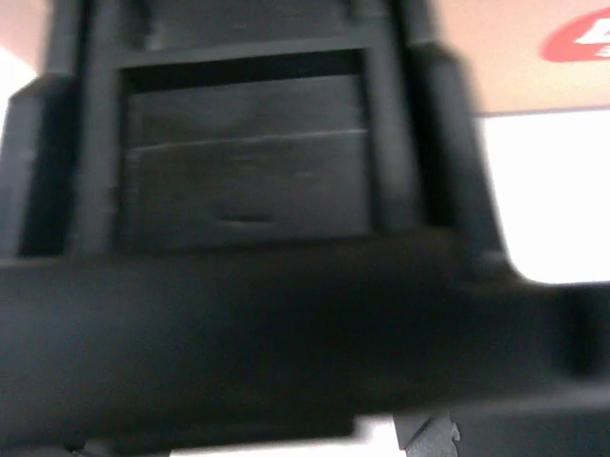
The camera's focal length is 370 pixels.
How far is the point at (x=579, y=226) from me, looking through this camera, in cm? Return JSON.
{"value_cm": 17.0}
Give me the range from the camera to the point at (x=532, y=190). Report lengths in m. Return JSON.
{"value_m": 0.172}
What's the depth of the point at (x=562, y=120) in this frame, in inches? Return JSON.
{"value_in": 6.9}
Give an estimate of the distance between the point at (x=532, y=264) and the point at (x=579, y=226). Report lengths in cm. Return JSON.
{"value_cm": 2.9}
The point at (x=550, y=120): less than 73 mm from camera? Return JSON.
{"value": false}
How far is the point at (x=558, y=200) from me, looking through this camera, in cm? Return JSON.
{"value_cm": 17.2}
